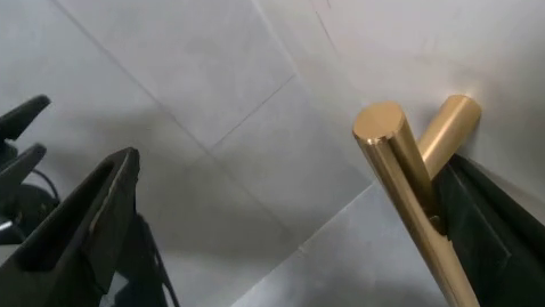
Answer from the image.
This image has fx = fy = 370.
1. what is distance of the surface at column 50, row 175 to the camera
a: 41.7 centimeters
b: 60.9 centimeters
b
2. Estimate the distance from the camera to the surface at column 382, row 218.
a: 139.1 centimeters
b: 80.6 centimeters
b
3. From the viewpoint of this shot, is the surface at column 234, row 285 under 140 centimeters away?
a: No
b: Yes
b
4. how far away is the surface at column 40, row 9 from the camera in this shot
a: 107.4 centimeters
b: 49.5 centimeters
b
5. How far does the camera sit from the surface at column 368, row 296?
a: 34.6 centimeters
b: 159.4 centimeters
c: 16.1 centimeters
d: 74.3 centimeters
d
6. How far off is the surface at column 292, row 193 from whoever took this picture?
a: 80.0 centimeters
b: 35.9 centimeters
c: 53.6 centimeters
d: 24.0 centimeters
a
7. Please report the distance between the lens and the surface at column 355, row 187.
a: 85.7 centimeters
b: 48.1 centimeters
a
